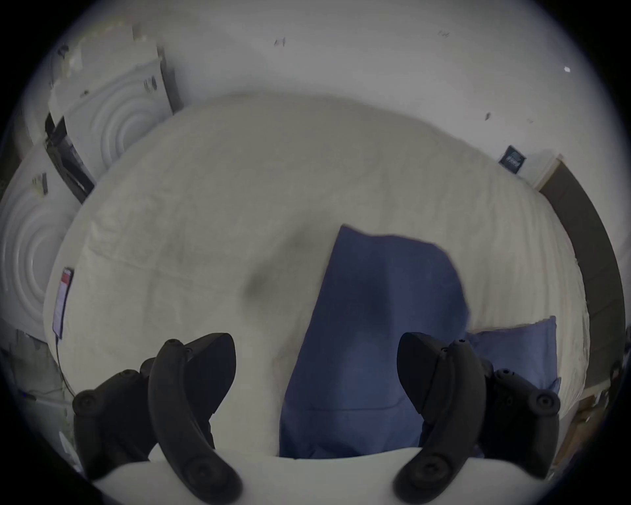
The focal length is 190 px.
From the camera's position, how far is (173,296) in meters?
0.18

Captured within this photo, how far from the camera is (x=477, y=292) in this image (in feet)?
0.66

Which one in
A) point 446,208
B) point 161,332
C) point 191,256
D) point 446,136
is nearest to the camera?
point 161,332

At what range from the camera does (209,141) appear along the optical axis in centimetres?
34.0

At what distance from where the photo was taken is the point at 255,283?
193 millimetres

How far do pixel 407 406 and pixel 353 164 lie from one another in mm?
365

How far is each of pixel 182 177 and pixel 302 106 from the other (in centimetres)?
43.1

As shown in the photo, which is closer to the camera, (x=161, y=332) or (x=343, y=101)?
(x=161, y=332)

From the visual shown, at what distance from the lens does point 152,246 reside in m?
0.20

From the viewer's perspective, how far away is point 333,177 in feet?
0.94

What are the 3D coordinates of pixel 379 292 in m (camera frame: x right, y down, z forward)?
(0.067, 0.042, 0.188)

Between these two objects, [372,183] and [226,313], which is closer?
[226,313]

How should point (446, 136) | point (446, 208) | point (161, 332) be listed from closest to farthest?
point (161, 332)
point (446, 208)
point (446, 136)

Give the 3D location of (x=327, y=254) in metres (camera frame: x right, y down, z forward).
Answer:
(0.014, 0.002, 0.216)

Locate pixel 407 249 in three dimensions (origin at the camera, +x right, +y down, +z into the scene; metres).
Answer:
(0.112, -0.005, 0.212)

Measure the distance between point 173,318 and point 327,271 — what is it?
18.8 centimetres

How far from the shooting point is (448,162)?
15.02 inches

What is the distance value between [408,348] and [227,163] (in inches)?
14.47

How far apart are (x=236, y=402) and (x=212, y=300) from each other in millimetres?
111

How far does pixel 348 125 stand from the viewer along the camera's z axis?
0.41 metres

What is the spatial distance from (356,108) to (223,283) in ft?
2.21

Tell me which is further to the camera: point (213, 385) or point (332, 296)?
point (332, 296)

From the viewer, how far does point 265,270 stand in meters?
0.20
